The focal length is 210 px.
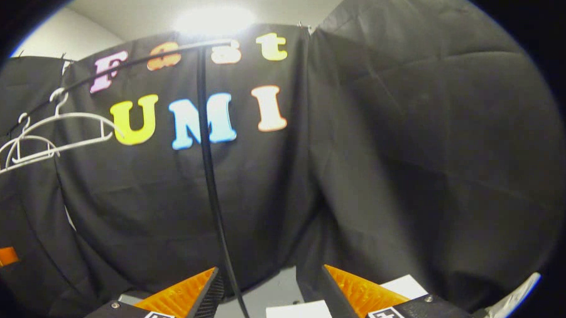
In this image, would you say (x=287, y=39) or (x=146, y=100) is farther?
(x=287, y=39)

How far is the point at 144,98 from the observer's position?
0.948 m

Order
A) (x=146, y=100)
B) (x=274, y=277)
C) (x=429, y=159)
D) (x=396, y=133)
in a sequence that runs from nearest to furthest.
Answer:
1. (x=429, y=159)
2. (x=396, y=133)
3. (x=146, y=100)
4. (x=274, y=277)

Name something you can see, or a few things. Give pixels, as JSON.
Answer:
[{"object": "hangers", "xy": [48, 137]}]

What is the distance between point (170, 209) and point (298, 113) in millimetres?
954

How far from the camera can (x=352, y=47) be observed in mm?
757

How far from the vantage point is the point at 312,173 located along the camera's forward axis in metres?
1.081

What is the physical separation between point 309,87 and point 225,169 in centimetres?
74.2

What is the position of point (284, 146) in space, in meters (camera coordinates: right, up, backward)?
(0.011, 0.081, -1.128)

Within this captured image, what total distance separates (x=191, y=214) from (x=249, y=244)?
0.381 metres

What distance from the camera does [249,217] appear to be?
104.6 cm

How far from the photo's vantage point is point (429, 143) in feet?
1.483

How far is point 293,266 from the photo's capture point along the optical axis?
3.971 ft

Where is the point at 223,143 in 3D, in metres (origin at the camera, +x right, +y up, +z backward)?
(-0.313, 0.099, -1.037)

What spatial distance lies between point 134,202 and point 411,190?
4.185 feet

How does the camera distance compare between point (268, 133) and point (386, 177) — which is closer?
point (386, 177)

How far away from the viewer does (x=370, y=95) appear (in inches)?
27.48

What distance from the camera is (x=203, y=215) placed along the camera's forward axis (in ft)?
3.158
